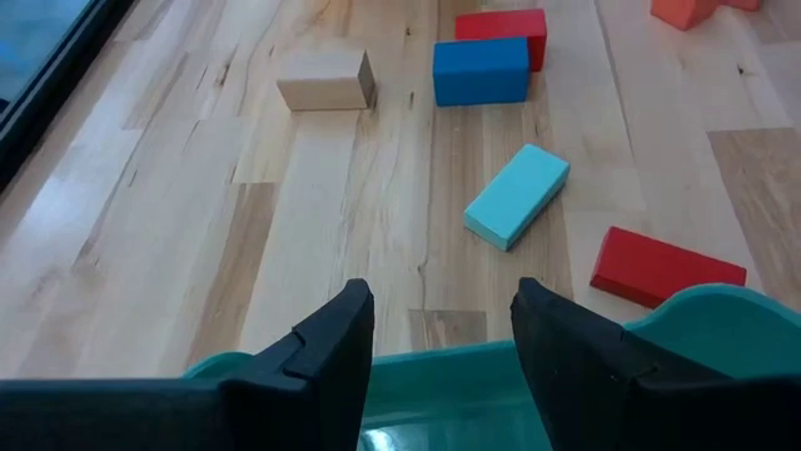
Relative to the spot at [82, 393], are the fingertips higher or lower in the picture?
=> Higher.
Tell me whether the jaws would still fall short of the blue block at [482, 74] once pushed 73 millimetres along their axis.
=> Yes.
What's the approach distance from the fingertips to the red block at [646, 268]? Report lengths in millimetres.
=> 76
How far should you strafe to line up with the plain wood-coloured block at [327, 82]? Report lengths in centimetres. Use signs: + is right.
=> -6.3
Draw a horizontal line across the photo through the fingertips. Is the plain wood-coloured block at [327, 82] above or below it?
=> Above.
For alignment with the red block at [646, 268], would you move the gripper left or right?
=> right
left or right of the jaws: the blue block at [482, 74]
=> right
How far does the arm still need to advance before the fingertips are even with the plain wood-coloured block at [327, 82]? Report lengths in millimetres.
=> 194
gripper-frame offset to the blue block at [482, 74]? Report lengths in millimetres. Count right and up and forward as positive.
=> (38, 60, 176)
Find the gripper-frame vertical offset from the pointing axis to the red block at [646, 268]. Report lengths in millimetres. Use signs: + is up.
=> -27
